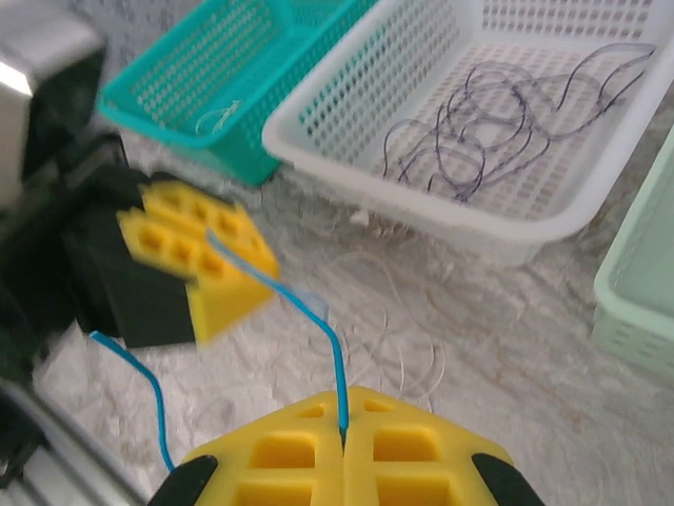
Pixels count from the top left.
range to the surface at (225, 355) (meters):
0.366
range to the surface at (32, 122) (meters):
0.117
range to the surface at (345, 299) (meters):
0.359
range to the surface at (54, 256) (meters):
0.144
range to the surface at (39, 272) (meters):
0.139
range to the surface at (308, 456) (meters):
0.072
